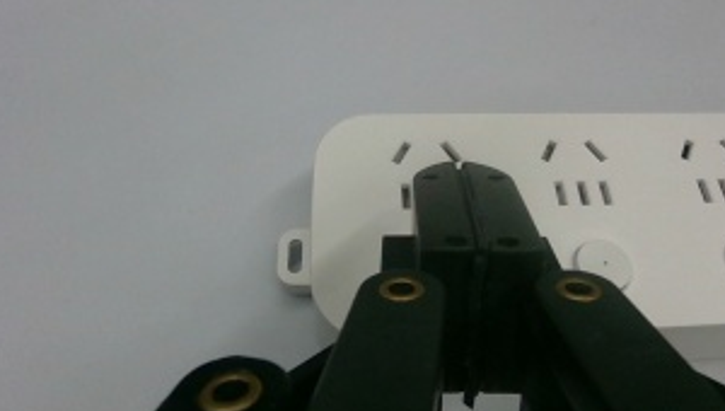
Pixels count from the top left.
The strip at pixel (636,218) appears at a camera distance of 0.135 m.
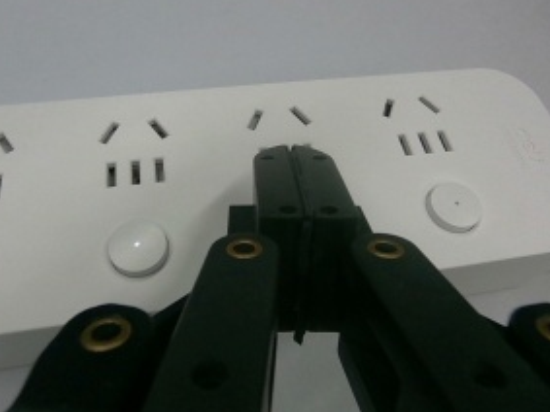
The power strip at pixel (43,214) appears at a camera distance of 0.106 m.
